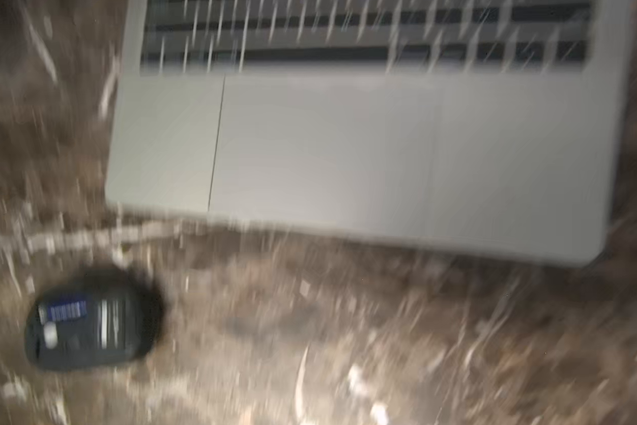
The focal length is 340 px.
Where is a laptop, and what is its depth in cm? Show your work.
Pixel: (380, 91)
Edges: (123, 47), (623, 106)
Span in the image = sqrt((623 - 123)**2 + (106 - 47)**2) = 503 px
True span ~ 32.1 cm
Distance = focal length * true span / span in the image = 340 * 32.1 / 503 = 21.7 cm
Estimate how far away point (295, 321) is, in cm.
22.3
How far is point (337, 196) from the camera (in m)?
0.215
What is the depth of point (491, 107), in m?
0.193
